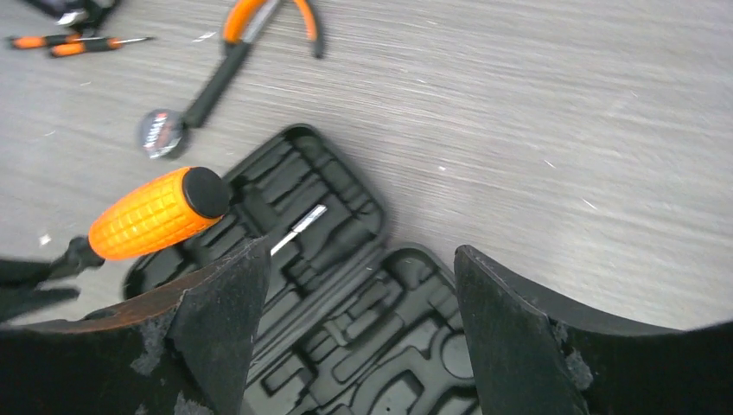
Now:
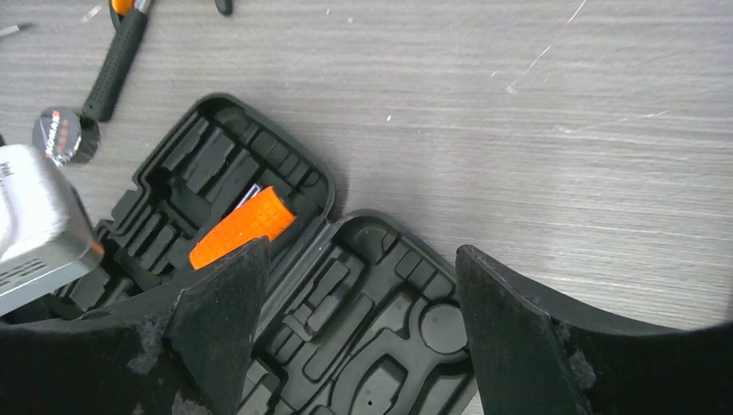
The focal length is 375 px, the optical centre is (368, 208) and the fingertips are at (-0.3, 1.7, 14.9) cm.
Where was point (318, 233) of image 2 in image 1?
[369, 255]
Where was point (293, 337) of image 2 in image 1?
[328, 341]
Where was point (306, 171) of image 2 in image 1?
[365, 201]
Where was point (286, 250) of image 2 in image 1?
[339, 265]
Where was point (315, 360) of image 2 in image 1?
[345, 364]
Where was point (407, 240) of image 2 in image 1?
[445, 275]
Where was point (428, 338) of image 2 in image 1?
[447, 362]
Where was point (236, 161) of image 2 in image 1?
[307, 182]
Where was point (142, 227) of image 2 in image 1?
[217, 223]
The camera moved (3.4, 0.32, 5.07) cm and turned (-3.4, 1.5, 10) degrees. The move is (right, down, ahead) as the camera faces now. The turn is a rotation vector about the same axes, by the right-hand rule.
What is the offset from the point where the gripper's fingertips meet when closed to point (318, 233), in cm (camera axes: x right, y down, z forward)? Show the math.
Match in image 1: (369, 255)
Lens distortion: small
With the camera's turn undone = (369, 255) rotated by (3.4, -1.5, -10) degrees = (365, 233)
Parallax in x = 365 - 318 = 47 px
Pixels from centre = 365 - 368 = -3 px
Depth = (focal length × move right - pixels from centre × move ahead) / parallax = (375 × 3.4 - (-3) × 5.07) / 47 = (1275 - (-15.21)) / 47 = 1290.21 / 47 = 27.5 cm
Right of the camera = (x - centre x) × depth / focal length = (318 - 368) × 27.5 / 375 = -3.7 cm
Down from the camera = (y - centre y) × depth / focal length = (233 - 208) × 27.5 / 375 = 1.8 cm
From the fingertips = (right, down, depth) - fingertips = (-3.7, 1.8, 27.5) - (-0.3, 1.7, 14.9) = (-3.4, 0.1, 12.6) cm
Between the fingers? no
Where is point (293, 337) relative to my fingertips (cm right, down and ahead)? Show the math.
Match in image 1: (328, 341)
Lens distortion: small
With the camera's turn undone = (328, 341) rotated by (3.4, -1.5, -10) degrees = (340, 322)
Parallax in x = 340 - 293 = 47 px
Pixels from centre = 340 - 368 = -28 px
Depth = (focal length × move right - pixels from centre × move ahead) / parallax = (375 × 3.4 - (-28) × 5.07) / 47 = (1275 - (-141.96)) / 47 = 1416.96 / 47 = 30.1 cm
Right of the camera = (x - centre x) × depth / focal length = (293 - 368) × 30.1 / 375 = -6.0 cm
Down from the camera = (y - centre y) × depth / focal length = (337 - 208) × 30.1 / 375 = 10.4 cm
From the fingertips = (right, down, depth) - fingertips = (-6.0, 10.4, 30.1) - (-0.3, 1.7, 14.9) = (-5.7, 8.7, 15.2) cm
Between the fingers? no
